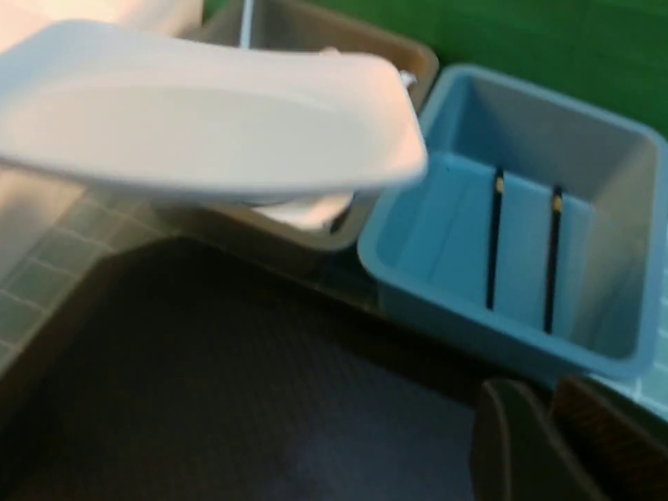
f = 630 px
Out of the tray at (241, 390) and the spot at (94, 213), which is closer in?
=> the tray at (241, 390)
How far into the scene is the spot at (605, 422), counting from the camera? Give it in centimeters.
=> 9 centimeters
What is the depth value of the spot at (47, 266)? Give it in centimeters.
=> 55 centimeters
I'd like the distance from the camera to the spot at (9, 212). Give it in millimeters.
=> 489 millimeters
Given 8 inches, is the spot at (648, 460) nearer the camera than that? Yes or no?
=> yes
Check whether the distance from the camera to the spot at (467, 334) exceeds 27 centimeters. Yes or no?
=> yes
